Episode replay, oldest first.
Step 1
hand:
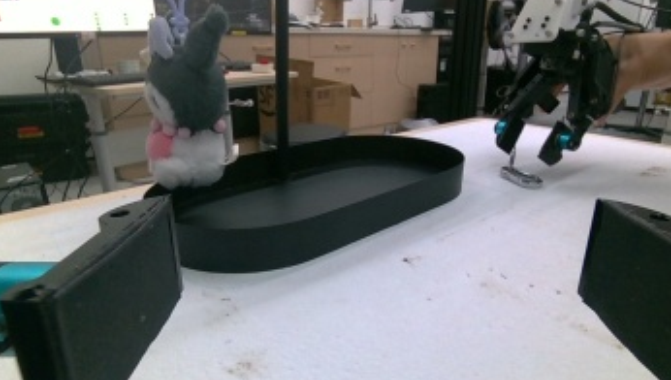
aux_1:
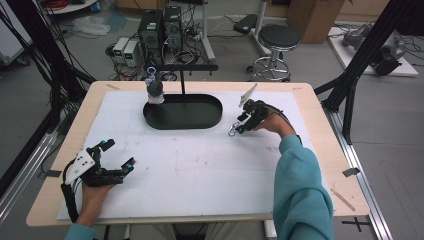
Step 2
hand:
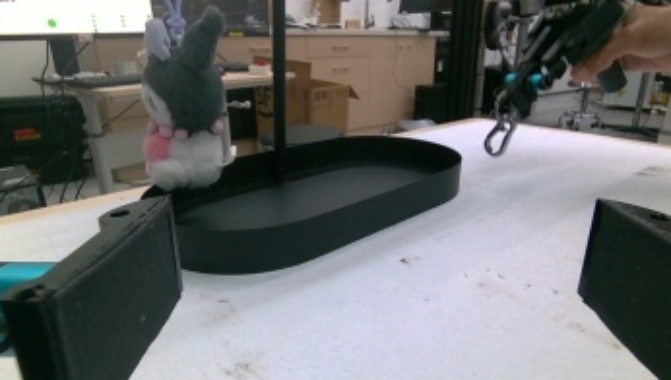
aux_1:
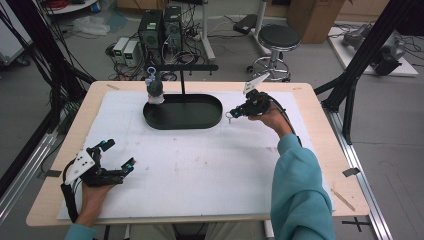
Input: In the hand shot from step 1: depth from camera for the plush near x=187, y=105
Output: Roughly 29.5 cm.
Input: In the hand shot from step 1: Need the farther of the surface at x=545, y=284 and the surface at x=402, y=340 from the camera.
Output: The surface at x=545, y=284.
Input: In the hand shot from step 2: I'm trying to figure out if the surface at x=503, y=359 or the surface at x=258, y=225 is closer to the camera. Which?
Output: The surface at x=503, y=359.
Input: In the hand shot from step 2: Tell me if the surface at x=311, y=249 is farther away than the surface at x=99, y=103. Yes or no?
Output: No.
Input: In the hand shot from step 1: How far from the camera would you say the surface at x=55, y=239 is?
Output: Roughly 30.6 cm.
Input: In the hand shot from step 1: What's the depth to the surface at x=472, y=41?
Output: Roughly 149.0 cm.
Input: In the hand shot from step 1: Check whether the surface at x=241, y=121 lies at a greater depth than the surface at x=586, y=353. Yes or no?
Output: Yes.
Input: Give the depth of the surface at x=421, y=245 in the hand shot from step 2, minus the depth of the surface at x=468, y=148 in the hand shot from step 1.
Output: -25.2 cm.
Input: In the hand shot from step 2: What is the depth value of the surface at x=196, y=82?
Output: Roughly 29.4 cm.
